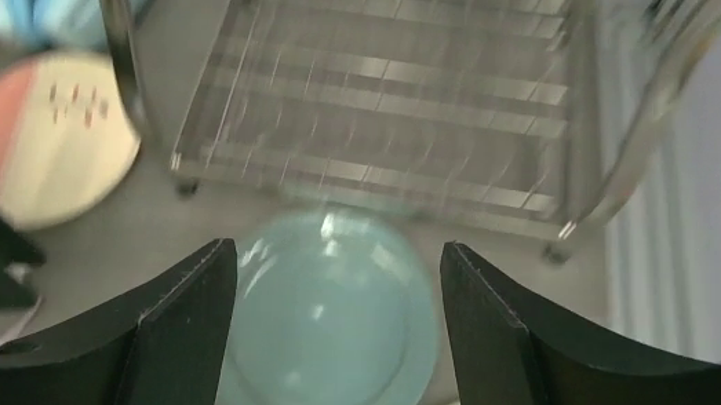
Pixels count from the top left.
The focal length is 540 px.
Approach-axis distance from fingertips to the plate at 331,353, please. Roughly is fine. 5 inches along the approach axis.
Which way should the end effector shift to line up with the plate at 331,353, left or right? Confirmed: left.
